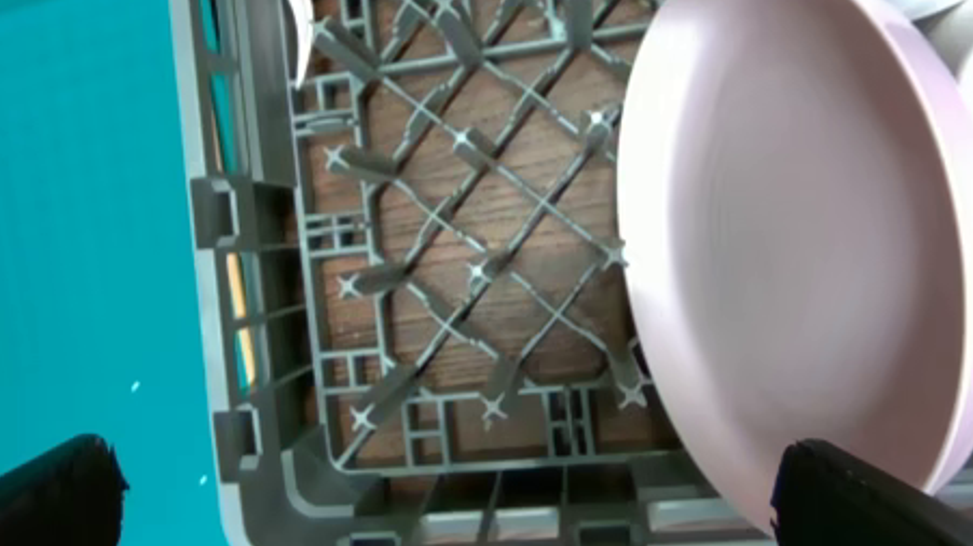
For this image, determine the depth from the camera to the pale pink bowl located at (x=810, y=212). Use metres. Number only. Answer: 0.224
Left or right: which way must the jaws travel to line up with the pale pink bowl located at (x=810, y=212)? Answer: right
